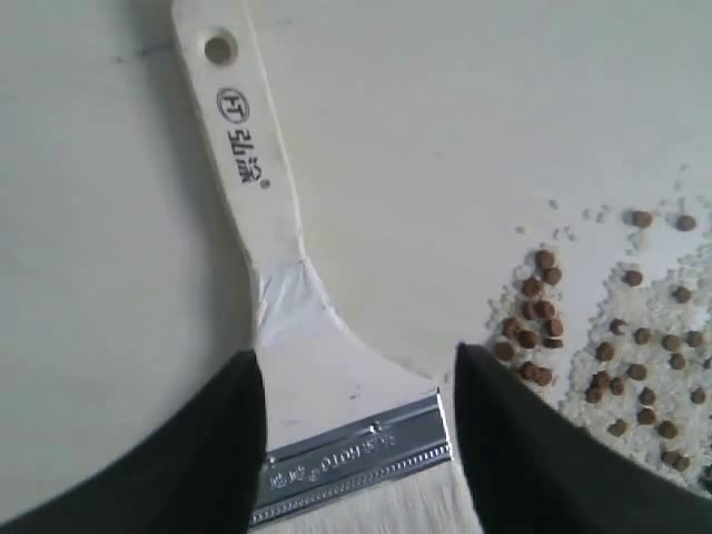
Q: Which side of the handle at (216, 38) is the midpoint between the handle at (216, 38) and the brush at (357, 423), right or left?
A: right
Q: If every pixel's x is replaced by image width minus x, does the handle at (216, 38) then sit to the left or right of the brush at (357, 423)?
A: right
